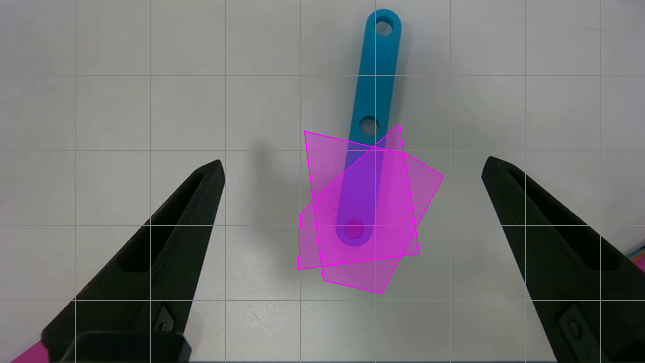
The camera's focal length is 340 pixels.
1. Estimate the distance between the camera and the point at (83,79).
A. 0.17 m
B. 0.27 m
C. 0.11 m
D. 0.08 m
A
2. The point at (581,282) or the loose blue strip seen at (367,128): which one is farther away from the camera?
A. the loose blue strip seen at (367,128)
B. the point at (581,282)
A
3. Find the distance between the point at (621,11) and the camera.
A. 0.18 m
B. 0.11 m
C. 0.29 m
A
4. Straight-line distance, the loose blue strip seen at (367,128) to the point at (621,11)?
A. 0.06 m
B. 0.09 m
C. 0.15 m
C
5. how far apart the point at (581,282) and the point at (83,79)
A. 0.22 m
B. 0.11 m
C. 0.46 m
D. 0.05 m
A
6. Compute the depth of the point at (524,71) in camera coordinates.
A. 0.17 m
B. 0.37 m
A
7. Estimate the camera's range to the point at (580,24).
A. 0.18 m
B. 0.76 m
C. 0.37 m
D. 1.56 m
A
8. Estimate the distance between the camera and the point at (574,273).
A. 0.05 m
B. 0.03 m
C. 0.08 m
C
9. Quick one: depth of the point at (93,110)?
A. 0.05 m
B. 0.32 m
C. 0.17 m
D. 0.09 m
C
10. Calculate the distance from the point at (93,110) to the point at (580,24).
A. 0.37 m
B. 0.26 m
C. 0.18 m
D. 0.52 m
B
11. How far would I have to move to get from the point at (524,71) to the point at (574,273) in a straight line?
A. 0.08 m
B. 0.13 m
B
